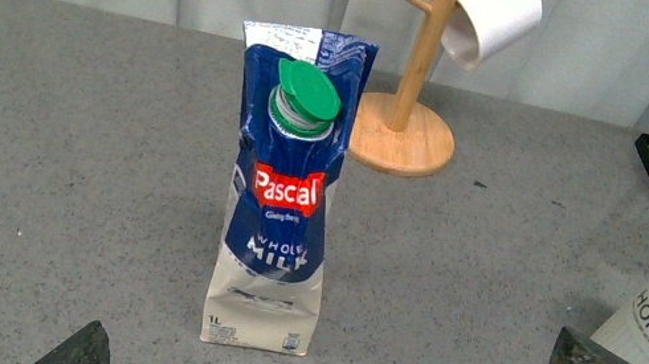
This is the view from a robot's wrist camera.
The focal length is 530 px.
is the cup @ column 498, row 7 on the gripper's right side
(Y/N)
Y
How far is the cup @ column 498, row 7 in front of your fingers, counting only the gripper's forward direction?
40.7 centimetres
